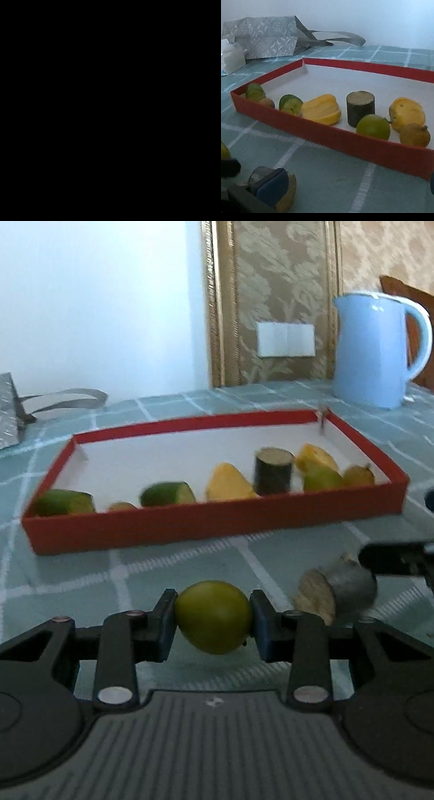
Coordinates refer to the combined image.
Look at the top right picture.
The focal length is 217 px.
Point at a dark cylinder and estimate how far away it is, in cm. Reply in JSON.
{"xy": [360, 108], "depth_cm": 24.8}
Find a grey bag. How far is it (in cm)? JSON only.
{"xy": [264, 36], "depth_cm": 56.8}
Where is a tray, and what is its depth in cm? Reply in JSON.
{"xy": [366, 149], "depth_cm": 20.3}
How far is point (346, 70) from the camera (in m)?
0.399
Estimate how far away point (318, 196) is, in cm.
17.8
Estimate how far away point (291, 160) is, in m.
0.219
